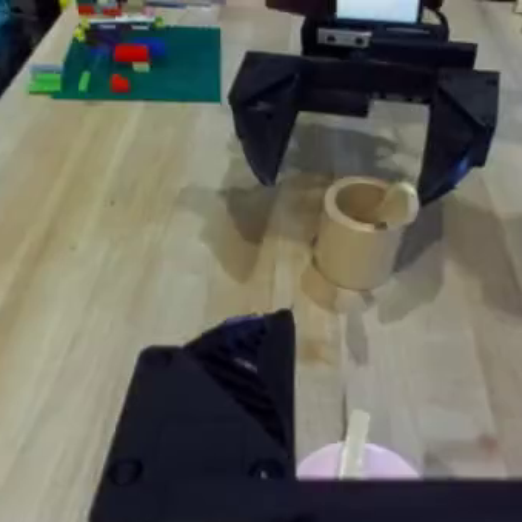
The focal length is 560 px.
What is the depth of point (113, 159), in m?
0.482
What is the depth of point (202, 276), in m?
0.399
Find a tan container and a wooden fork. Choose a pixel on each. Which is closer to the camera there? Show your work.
Tan container: at (364, 239), depth ≈ 36.7 cm
Wooden fork: at (353, 441), depth ≈ 31.0 cm
Depths: 31.0 < 36.7
Closer to the camera: wooden fork
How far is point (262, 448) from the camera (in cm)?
11.0
